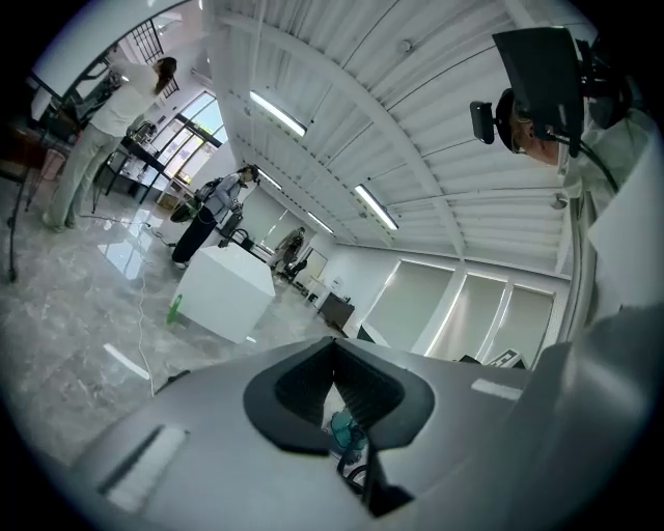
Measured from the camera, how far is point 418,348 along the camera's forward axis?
2.384 m

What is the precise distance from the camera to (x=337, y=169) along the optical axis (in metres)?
2.846

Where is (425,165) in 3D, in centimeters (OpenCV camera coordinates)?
(121.8, -127.3, 165.2)

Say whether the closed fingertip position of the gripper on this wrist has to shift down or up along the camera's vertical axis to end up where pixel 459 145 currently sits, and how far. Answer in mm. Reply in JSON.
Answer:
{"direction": "up", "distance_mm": 1318}

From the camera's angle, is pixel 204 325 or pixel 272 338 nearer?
pixel 204 325

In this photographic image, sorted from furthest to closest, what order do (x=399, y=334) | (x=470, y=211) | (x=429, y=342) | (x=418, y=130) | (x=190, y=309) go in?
(x=399, y=334) > (x=429, y=342) > (x=470, y=211) > (x=418, y=130) > (x=190, y=309)

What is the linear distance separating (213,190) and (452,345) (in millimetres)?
4117

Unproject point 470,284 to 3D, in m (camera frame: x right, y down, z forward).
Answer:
(2.563, 0.389, 2.327)

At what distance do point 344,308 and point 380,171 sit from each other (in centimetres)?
318.3

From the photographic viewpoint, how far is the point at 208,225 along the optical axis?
151.3 centimetres

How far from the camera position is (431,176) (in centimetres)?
173.7

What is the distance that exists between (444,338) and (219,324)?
10.585ft

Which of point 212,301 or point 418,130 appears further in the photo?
point 418,130

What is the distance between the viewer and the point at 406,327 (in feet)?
9.402

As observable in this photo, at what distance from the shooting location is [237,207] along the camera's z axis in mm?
1638

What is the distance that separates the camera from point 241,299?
1137 millimetres

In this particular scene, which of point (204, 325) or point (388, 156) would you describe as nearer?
point (204, 325)

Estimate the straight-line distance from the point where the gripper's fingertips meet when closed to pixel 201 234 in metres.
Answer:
2.112

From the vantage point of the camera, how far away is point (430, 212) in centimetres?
234.9

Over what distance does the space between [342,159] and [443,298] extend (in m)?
3.146

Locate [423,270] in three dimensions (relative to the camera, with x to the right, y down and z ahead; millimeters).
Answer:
(2062, 145, 3213)

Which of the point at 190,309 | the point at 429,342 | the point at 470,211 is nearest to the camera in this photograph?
the point at 190,309

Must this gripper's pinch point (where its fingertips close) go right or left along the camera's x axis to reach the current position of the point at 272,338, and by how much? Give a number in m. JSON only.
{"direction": "left", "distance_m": 0.686}

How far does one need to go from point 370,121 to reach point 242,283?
2.322 m

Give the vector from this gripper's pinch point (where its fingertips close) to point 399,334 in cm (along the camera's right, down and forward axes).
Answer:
(137.8, 138.6, 276.7)

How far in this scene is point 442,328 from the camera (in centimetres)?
234.7

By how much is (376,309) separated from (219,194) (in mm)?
3674
